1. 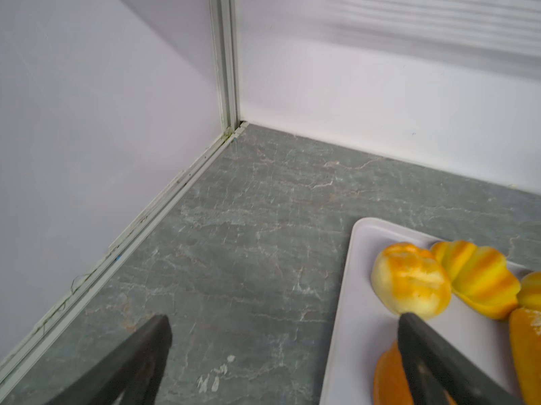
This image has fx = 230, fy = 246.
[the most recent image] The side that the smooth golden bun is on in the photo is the right.
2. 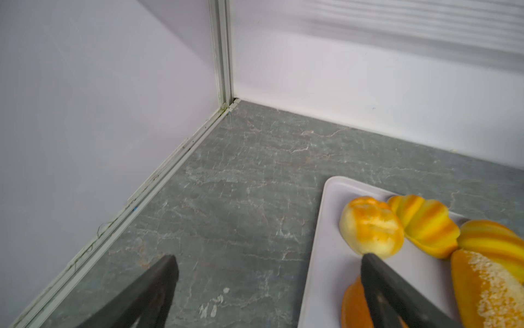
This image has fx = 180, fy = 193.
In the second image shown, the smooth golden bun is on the right.
